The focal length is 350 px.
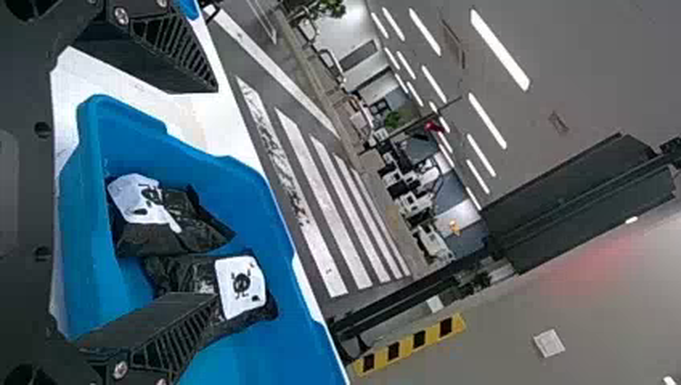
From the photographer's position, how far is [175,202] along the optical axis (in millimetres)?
346

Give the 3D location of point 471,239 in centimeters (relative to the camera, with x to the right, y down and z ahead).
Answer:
(361.5, 141.4, 1003.2)

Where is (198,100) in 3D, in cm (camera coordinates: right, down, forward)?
(-25.2, -15.5, 59.3)

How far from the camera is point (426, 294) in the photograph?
2283 mm

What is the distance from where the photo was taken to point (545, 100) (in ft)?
13.241

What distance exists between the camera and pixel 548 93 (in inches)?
153.20

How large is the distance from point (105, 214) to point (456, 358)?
234.0 cm

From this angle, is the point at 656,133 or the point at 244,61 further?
the point at 244,61

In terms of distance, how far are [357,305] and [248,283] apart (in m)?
2.871

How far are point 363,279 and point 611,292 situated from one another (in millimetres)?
2148

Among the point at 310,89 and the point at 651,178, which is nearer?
the point at 651,178

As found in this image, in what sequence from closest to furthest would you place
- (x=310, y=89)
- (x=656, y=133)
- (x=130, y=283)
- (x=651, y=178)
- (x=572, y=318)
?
(x=130, y=283) → (x=651, y=178) → (x=572, y=318) → (x=656, y=133) → (x=310, y=89)

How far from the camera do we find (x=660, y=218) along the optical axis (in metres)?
2.002

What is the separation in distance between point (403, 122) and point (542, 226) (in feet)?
24.285

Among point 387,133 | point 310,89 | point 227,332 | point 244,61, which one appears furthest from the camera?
point 387,133

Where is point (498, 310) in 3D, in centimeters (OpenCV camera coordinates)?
(93.3, 73.2, 211.9)

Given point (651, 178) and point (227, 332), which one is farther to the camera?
point (651, 178)

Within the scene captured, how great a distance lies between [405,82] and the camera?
834.5 centimetres

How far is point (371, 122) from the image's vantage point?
8617 mm

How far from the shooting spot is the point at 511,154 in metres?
6.261

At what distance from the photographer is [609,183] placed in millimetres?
1407

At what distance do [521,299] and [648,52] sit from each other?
6.187 ft

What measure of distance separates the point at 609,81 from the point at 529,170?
321.9cm
